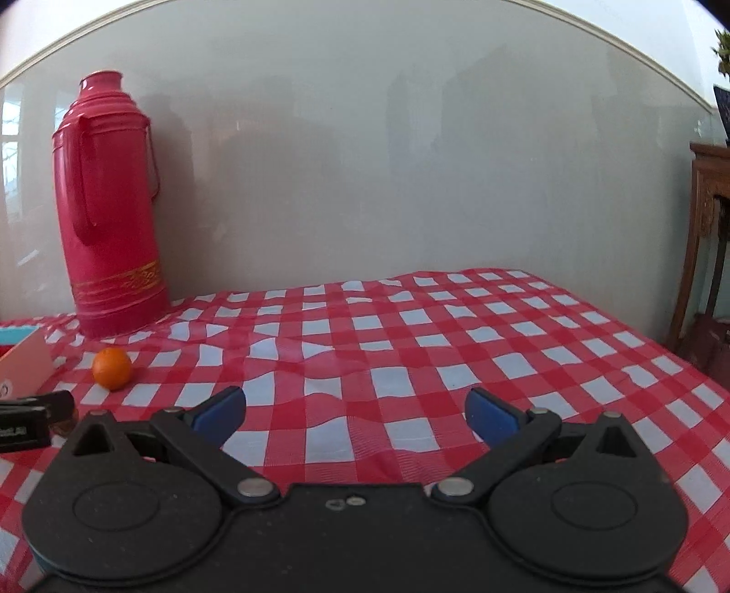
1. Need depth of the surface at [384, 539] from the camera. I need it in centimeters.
It's about 4.4 centimeters away.
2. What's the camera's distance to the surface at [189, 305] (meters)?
Depth: 0.435 meters.
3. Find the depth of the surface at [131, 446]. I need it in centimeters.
Looks like 6.1 centimeters.
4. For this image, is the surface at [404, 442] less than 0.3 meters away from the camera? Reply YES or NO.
YES
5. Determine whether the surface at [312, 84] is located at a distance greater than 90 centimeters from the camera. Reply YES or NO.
NO
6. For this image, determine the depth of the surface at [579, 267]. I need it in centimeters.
57.6 centimeters from the camera.
